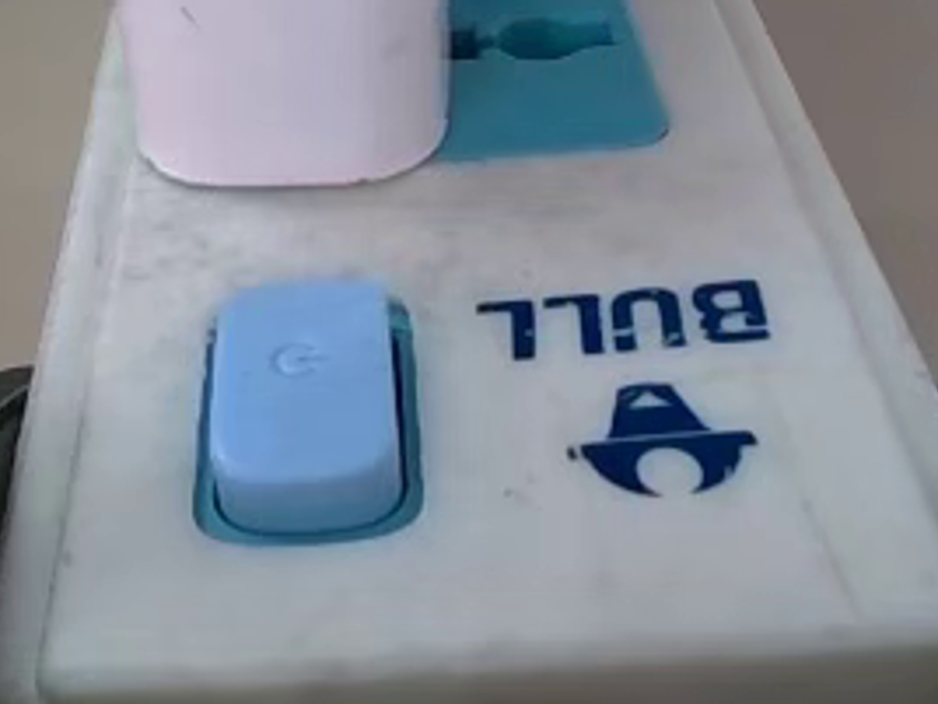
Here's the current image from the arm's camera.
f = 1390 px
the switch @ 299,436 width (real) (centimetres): 1.0
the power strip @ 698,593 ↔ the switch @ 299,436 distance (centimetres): 2.2
